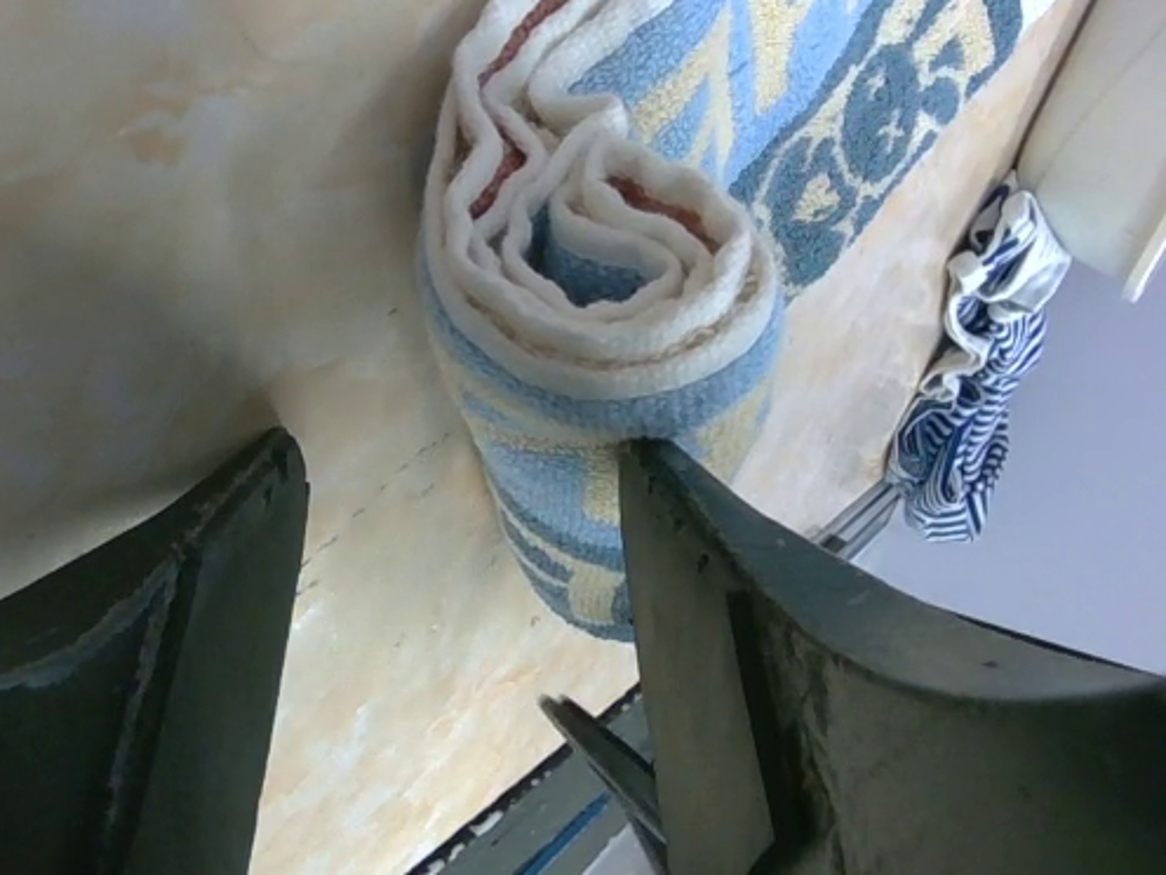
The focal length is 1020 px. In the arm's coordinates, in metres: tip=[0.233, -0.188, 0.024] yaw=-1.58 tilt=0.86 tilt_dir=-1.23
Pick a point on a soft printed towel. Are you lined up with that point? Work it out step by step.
Soft printed towel: at (725, 59)
Where the gripper would land if lowered straight down: (361, 393)
Error right in the picture ≈ 0.063 m
Error up in the picture ≈ 0.043 m
Picture right, in the arm's axes = (cos(yaw), sin(yaw)) = (cos(-1.58), sin(-1.58)) = (-0.009, -1.000)
Picture up, in the arm's axes = (-sin(yaw), cos(yaw)) = (1.000, -0.009)
Move = error right * picture right + error up * picture up = 0.063 * (-0.009, -1.000) + 0.043 * (1.000, -0.009) = (0.042, -0.063) m
New position = tip + move = (0.233, -0.188) + (0.042, -0.063) = (0.275, -0.251) m
Length of the move = sqrt(0.042^2 + (-0.063)^2) = 0.076 m
Lined up (within 0.02 m)? 0.076 >= 0.02, so no
